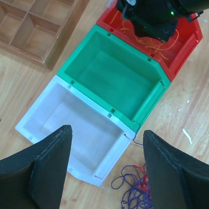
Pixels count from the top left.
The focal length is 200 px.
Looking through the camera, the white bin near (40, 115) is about 38.8 cm away.
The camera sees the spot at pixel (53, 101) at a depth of 39.6 cm.
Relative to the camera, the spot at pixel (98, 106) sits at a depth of 34.5 cm.
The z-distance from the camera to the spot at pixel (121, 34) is 36.6 cm.
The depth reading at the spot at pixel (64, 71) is 36.2 cm.
